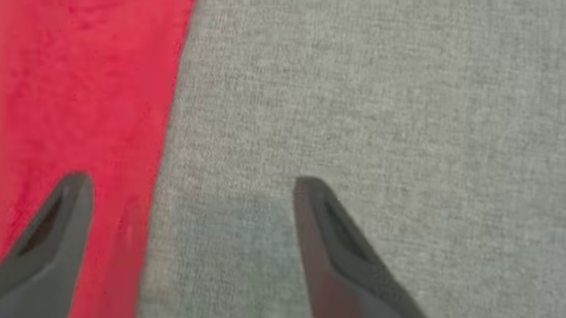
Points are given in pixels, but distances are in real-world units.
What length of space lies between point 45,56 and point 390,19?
0.129 metres

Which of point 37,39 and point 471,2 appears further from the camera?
point 471,2

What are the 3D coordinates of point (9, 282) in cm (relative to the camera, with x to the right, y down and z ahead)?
(-4.1, 1.9, 7.0)

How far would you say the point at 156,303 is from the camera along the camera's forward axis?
0.545ft

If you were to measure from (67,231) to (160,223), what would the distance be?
8.7 centimetres

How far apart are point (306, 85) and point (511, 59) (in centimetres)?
7.4

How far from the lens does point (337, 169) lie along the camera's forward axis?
0.598 ft

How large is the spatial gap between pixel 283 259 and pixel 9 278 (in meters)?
0.112

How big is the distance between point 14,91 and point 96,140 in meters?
0.037

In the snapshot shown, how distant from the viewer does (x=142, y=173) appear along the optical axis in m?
0.171

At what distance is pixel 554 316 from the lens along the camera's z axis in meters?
0.186

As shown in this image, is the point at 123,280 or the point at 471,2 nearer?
the point at 123,280

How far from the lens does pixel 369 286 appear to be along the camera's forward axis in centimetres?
8.2

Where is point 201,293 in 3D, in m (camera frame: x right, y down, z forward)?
(-0.027, 0.045, 0.169)

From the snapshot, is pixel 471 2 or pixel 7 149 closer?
pixel 7 149

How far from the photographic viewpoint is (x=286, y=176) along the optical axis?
0.587 feet

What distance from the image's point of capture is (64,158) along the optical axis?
16.9cm

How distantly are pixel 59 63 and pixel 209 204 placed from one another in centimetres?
7.7

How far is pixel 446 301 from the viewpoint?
0.594ft

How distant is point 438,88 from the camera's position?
19.3 centimetres

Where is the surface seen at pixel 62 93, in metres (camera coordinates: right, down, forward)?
(-0.080, -0.024, 0.173)
